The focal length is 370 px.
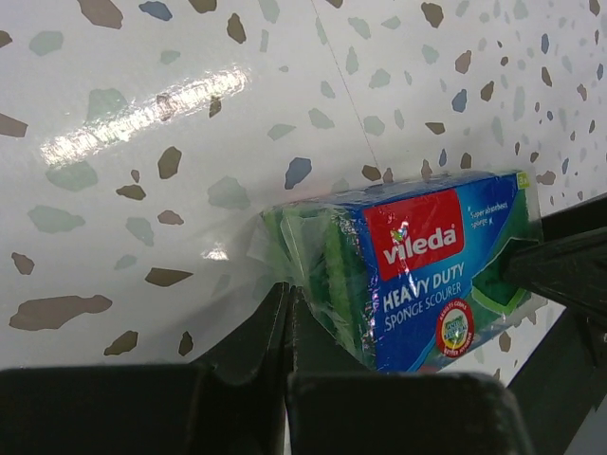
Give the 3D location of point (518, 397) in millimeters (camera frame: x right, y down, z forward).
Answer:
(169, 136, 297)

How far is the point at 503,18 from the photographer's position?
264 mm

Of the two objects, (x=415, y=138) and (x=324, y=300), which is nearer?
(x=324, y=300)

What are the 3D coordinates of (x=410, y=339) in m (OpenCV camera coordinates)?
(0.038, 0.041, 0.138)

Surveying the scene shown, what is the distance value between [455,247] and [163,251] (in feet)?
0.396

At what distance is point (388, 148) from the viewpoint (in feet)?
0.701

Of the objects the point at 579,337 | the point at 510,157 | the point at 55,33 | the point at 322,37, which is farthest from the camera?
the point at 579,337

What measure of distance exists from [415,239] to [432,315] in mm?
31

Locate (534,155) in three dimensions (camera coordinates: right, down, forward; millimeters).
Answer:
(181, -60, 295)

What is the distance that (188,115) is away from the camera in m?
0.155

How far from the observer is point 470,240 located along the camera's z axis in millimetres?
157

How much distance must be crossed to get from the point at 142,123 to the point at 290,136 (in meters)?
0.067

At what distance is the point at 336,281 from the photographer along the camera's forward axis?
13.3cm

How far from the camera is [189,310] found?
15.9cm

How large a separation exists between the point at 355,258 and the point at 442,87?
163 millimetres

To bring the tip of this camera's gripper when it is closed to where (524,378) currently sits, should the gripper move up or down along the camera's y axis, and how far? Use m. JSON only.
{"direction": "down", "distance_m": 0.098}

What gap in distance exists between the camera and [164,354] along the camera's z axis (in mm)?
155

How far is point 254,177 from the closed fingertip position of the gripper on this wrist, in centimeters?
5.7

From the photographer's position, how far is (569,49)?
1.034ft

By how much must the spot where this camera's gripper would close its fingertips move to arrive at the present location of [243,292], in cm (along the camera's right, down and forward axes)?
(-2.3, 0.4, 2.4)

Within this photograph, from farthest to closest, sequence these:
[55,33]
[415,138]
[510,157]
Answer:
1. [510,157]
2. [415,138]
3. [55,33]

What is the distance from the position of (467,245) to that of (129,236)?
0.454 ft

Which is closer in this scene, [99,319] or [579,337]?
[99,319]

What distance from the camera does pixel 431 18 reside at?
226 millimetres

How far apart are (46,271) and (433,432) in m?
0.147

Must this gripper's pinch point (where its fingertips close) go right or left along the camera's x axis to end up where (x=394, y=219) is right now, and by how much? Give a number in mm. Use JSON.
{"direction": "right", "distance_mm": 39}

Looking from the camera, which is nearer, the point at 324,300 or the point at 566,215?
the point at 324,300
